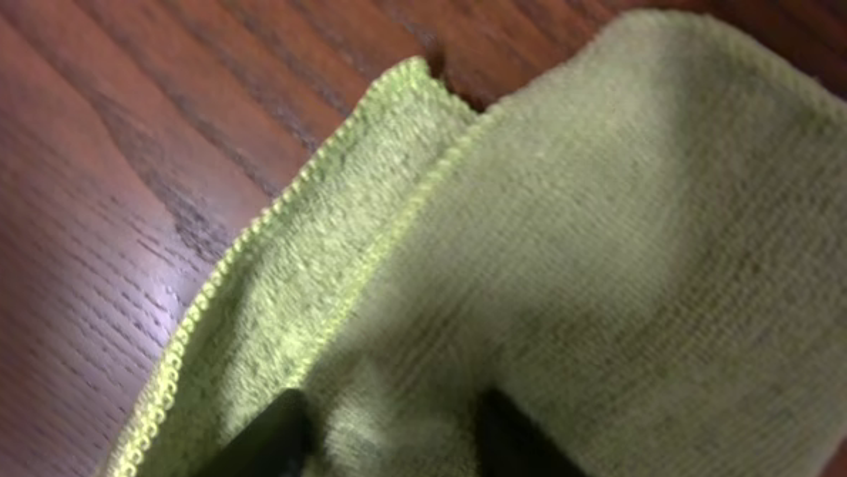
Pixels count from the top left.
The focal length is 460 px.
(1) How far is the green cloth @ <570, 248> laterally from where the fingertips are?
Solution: right: 35 millimeters
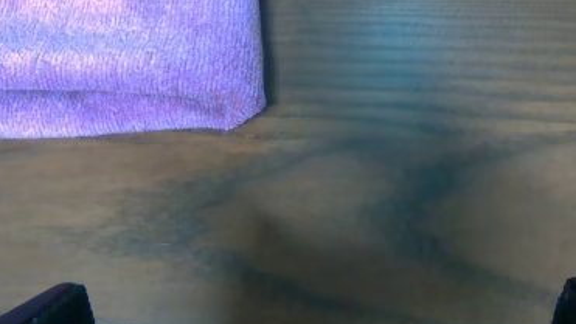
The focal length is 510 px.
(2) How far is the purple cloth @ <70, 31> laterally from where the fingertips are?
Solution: left: 95 millimeters
